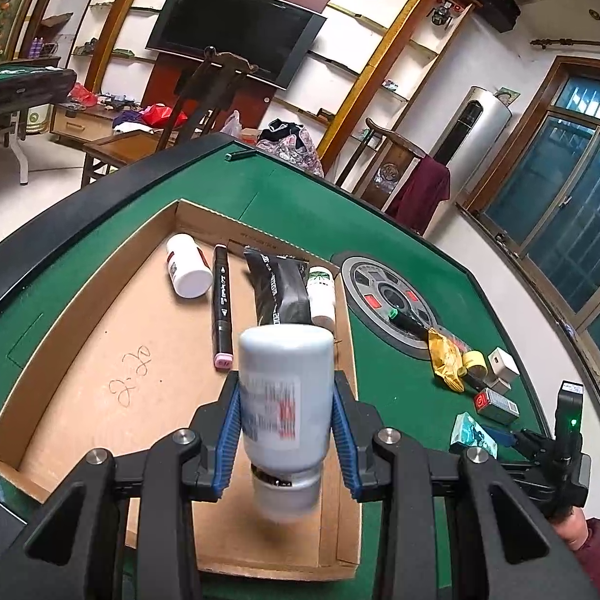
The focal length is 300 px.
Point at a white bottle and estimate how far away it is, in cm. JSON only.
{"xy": [285, 402], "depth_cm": 8.8}
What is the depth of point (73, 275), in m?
0.209
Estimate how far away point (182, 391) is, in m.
0.187
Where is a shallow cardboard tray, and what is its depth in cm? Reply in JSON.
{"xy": [60, 363], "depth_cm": 14.5}
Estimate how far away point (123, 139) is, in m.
1.076
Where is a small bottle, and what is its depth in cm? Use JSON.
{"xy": [189, 267], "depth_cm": 23.0}
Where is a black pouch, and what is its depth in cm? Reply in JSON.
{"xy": [281, 286], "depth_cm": 25.3}
